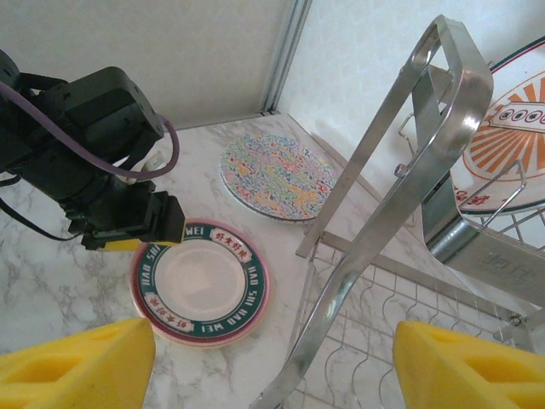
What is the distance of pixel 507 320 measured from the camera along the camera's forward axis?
0.56 metres

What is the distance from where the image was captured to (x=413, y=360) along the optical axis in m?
0.08

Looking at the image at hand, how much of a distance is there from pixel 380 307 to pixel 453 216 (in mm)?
388

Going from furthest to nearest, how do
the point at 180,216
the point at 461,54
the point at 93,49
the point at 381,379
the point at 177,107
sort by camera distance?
the point at 177,107 → the point at 93,49 → the point at 381,379 → the point at 180,216 → the point at 461,54

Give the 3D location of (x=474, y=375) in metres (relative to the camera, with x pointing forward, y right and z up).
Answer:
(0.062, 0.038, -0.031)

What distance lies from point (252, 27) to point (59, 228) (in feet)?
1.90

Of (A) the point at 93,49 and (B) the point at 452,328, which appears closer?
(B) the point at 452,328

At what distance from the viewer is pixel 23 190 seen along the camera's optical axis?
0.53m

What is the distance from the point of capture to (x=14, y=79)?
25.8 cm

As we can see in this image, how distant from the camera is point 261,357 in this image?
17.93 inches

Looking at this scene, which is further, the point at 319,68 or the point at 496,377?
the point at 319,68

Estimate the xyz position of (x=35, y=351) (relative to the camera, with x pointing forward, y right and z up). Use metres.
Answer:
(0.071, -0.051, -0.031)

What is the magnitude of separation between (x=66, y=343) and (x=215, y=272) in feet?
1.43

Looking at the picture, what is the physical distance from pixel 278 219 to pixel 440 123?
17.28 inches

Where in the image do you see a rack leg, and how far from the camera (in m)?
(387, 196), 0.227 m

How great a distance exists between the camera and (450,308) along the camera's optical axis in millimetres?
560

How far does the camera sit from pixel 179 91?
2.486ft

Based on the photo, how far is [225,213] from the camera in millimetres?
612
